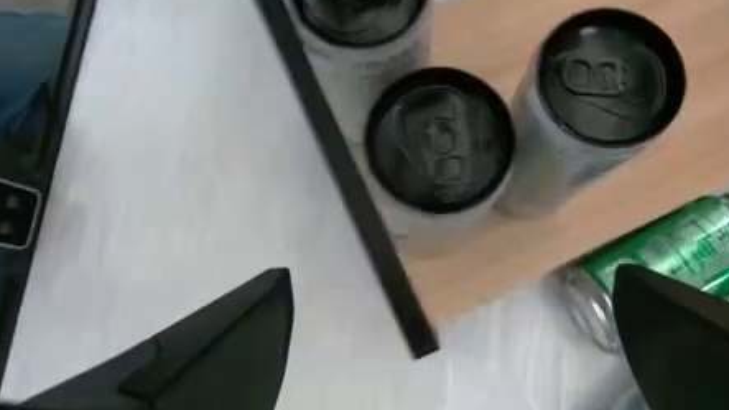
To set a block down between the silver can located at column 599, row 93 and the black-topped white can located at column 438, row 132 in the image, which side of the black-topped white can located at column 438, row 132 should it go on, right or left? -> right
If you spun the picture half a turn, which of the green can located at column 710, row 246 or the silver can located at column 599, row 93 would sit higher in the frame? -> the green can
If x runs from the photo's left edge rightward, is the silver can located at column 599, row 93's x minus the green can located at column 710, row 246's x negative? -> yes
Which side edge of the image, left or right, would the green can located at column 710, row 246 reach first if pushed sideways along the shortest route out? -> right
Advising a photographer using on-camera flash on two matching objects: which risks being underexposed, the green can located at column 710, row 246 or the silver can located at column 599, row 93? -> the green can
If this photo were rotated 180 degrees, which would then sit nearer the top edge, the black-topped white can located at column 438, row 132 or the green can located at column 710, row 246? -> the green can
